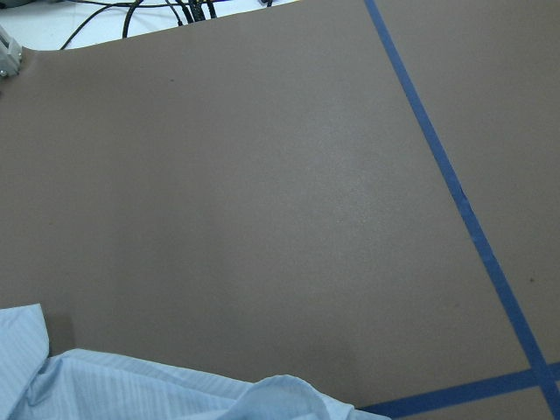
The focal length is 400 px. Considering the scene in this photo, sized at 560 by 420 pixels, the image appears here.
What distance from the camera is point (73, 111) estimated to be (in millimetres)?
393

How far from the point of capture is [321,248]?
11.84 inches

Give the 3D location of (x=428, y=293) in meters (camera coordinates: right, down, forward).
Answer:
(0.101, 0.058, 0.278)

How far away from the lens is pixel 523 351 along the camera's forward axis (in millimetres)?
255

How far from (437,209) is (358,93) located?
133 mm

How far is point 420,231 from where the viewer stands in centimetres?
30.0

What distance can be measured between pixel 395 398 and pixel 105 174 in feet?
0.941

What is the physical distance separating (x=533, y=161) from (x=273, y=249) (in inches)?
8.55

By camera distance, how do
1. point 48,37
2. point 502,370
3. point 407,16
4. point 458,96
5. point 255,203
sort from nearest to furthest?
point 502,370
point 255,203
point 458,96
point 407,16
point 48,37

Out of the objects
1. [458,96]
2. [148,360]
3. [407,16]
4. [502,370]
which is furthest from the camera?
[407,16]

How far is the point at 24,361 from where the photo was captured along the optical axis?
278mm

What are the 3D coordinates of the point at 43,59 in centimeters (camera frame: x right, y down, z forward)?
(-25.5, -16.0, 43.2)

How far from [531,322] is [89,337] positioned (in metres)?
0.300

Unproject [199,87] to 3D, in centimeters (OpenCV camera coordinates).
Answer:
(-8.0, -11.7, 39.3)

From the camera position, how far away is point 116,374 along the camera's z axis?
0.881ft

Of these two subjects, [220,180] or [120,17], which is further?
[120,17]

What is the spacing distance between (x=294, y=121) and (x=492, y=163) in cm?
16.7

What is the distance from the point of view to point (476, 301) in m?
0.272

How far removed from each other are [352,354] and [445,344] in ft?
0.199

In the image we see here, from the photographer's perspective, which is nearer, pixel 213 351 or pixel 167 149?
pixel 213 351

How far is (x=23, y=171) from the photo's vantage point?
0.364 m

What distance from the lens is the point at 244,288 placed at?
292 millimetres

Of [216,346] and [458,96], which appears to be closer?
[216,346]
